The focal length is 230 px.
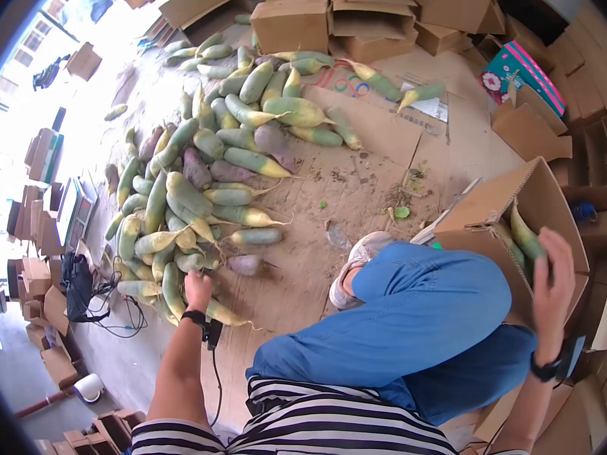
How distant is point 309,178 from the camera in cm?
71.1

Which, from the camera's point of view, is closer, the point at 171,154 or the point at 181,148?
the point at 171,154

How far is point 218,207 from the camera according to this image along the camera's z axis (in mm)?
692

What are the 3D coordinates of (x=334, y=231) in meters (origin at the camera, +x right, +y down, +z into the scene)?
(0.093, 0.011, 0.693)

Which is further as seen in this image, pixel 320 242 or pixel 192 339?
pixel 320 242

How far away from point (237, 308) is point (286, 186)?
1.375 feet

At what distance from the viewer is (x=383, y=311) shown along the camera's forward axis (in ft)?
0.930

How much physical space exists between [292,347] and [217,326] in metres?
0.220

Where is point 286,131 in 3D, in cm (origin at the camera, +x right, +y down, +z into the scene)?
(-5.9, -31.2, 72.0)

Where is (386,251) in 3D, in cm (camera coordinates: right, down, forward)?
(18.5, 5.3, 49.7)

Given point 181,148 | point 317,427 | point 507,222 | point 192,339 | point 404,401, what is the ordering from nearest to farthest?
point 317,427
point 404,401
point 192,339
point 507,222
point 181,148

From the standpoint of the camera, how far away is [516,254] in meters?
0.398

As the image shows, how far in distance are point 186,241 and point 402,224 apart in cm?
65.2

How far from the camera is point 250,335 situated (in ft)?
2.301

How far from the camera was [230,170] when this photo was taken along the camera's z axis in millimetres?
685

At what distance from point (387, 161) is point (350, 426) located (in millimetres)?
692

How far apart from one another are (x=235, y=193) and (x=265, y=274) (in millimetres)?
258

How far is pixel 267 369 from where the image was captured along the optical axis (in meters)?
0.359

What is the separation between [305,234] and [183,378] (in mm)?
516

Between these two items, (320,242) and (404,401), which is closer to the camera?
(404,401)

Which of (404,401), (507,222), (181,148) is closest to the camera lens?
(404,401)

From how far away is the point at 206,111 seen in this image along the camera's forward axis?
2.174 ft

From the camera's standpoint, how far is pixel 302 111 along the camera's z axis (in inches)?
23.68
